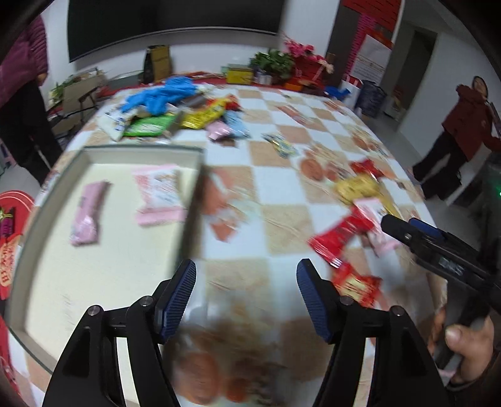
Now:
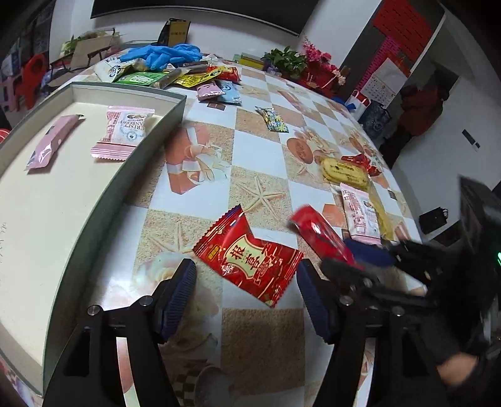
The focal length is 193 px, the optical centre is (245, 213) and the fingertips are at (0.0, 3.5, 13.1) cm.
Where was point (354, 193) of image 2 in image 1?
[368, 205]
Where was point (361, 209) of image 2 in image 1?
[376, 219]
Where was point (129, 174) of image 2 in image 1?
[181, 236]
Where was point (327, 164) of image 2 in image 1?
[340, 188]
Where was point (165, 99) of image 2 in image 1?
[185, 152]
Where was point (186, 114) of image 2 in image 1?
[205, 160]
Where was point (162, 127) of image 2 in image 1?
[192, 184]
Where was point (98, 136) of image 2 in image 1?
[135, 204]
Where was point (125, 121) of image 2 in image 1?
[156, 185]
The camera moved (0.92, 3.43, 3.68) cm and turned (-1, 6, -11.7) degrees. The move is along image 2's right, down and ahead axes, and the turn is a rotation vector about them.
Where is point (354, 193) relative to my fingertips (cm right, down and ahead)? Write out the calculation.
Same point in image 1: (368, 205)
Lens distortion: too large to triangulate
Depth ~ 20.9 cm
Right of the camera ~ 13.3 cm
Down from the camera ~ -2.5 cm
From the fingertips = (right, down, depth) - fingertips = (13.3, -2.5, 20.9) - (0.0, 3.5, 13.1) = (13.3, -6.0, 7.8) cm
Between the fingers? no
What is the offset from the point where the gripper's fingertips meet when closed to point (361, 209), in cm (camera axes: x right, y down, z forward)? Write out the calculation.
Same point in image 1: (376, 219)
Lens distortion: too large to triangulate
Depth ~ 19.3 cm
Right of the camera ~ 13.4 cm
Down from the camera ~ -0.5 cm
From the fingertips = (right, down, depth) - fingertips = (13.4, -0.5, 19.3) - (0.0, 3.5, 13.1) = (13.4, -4.0, 6.2) cm
Between the fingers? no
